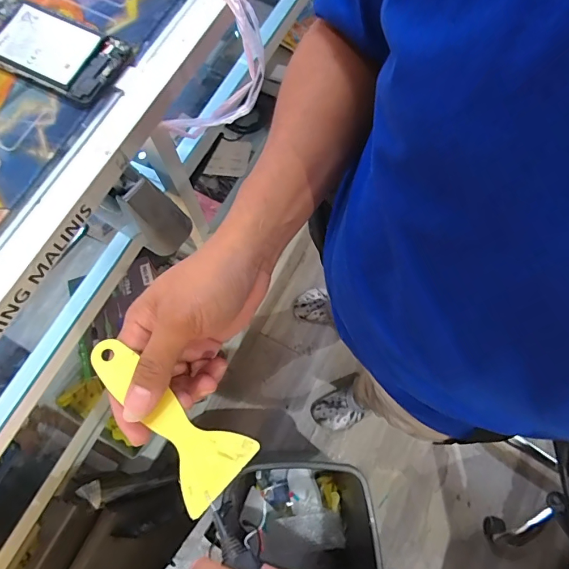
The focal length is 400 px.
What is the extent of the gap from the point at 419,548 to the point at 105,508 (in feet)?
3.174

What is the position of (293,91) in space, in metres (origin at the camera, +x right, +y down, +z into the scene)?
(0.008, -0.164, 0.340)

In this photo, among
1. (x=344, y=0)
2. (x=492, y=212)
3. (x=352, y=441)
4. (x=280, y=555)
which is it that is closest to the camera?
(x=492, y=212)

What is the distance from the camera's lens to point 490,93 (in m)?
0.168

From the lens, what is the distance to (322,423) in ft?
4.038

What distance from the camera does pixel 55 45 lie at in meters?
0.336

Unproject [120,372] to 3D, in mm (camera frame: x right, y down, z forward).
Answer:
(-109, 58, 265)

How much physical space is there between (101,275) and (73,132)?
0.216m

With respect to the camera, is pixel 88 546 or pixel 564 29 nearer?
pixel 564 29

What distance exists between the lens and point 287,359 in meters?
1.312

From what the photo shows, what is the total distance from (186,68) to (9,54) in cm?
14.4

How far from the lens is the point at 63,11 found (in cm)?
35.7

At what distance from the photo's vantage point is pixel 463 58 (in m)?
0.175

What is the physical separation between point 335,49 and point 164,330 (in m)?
0.261

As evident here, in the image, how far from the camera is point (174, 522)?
0.826 meters

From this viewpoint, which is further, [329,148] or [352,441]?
[352,441]

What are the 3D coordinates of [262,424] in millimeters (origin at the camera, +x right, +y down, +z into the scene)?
(-69, 434, 1238)

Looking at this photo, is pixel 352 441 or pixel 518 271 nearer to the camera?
pixel 518 271

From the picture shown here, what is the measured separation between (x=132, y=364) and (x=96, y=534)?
51.8cm

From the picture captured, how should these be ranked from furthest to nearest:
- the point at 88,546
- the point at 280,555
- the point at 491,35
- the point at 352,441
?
the point at 352,441 → the point at 280,555 → the point at 88,546 → the point at 491,35

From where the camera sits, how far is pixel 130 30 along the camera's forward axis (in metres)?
0.358

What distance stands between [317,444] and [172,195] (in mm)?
969

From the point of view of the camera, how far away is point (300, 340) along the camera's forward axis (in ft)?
4.363
